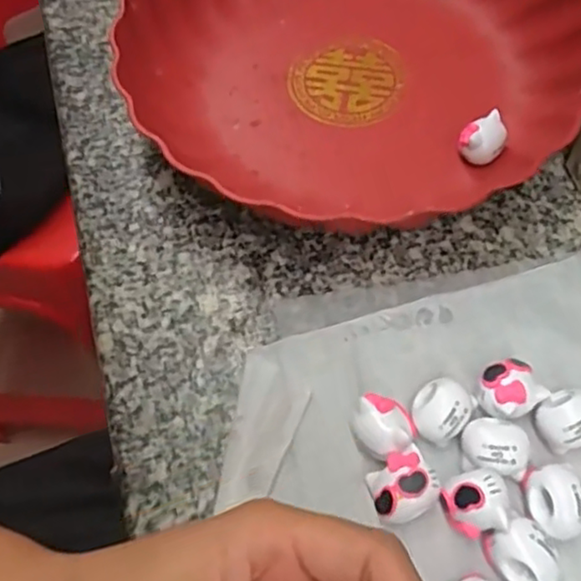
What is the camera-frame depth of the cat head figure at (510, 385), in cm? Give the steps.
Edge pixels: (478, 392), (550, 392)
True size across the view ≈ 2.9 cm
Apparent size = 550 − 478 = 72 px
Focal length ≈ 660 px
Distance from the camera = focal length × true size / apparent size = 660 × 2.9 / 72 = 26.6 cm
